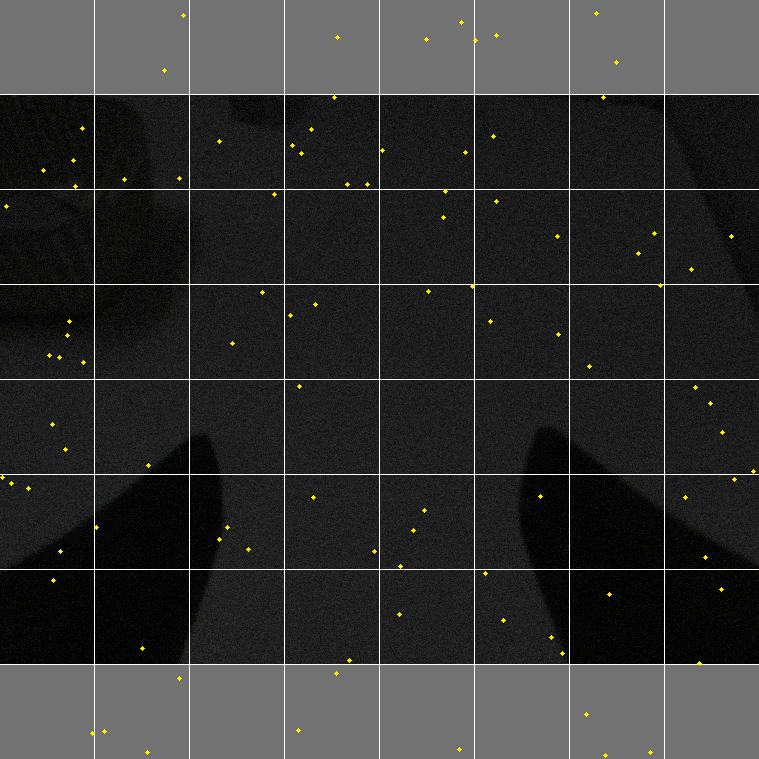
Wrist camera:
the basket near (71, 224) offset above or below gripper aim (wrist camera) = Up: 0.6 centimetres
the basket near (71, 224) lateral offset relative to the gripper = Left: 16.5 centimetres
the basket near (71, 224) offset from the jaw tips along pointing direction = 23.4 centimetres
